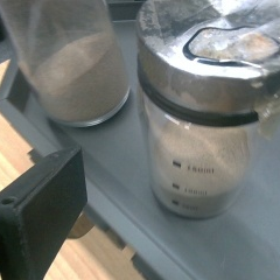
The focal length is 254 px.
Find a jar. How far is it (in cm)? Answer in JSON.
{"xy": [72, 64], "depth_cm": 13.9}
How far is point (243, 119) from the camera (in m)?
0.080
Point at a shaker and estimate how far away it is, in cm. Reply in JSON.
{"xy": [208, 117], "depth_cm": 8.0}
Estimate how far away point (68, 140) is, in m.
0.176
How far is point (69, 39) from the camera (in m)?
0.129
